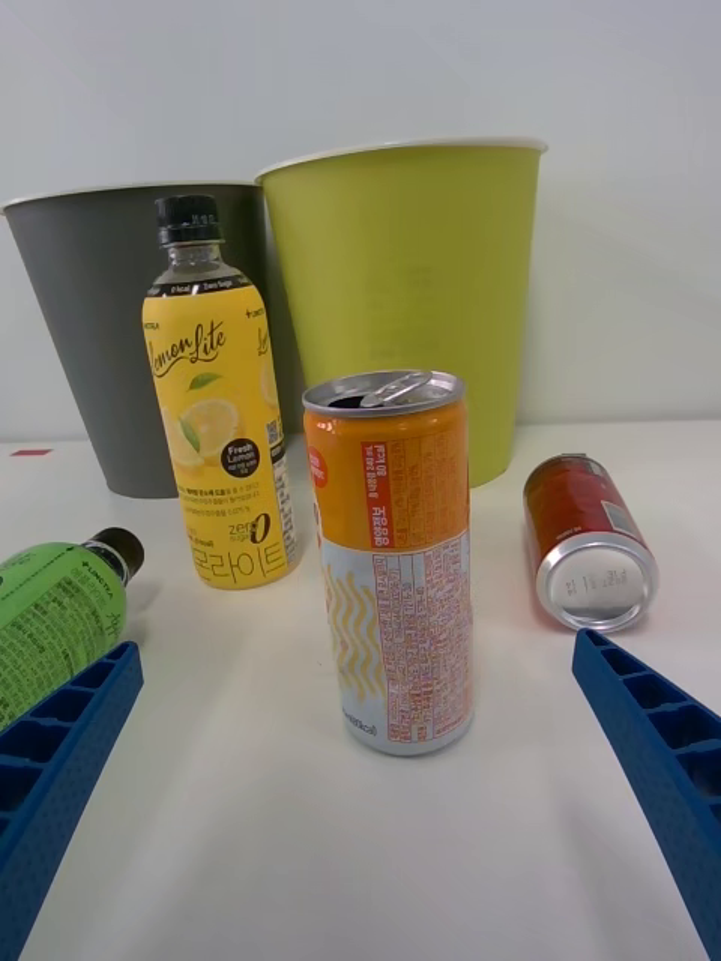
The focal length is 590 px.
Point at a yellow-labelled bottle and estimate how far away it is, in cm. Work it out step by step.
Pixel: (215, 401)
Edge pixels: (185, 197), (247, 589)
Size in the image = √((247 - 185)² + (589 - 197)²) = 397 px
Physical size ≈ 20.5 cm
Distance from the camera = focal length × physical size / size in the image = 590 × 20.5 / 397 = 30.5 cm
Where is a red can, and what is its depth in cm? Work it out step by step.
Pixel: (589, 538)
Edge pixels: (527, 556), (641, 534)
Size in the image = √((641 - 527)² + (556 - 534)²) = 116 px
Physical size ≈ 5.3 cm
Distance from the camera = focal length × physical size / size in the image = 590 × 5.3 / 116 = 27.0 cm
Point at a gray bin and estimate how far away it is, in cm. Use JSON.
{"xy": [90, 331], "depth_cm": 41.8}
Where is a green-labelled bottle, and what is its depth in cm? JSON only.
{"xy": [51, 619], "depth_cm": 23.6}
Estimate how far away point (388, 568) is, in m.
0.184
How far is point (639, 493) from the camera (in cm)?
40.8
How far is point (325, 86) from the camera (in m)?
0.483
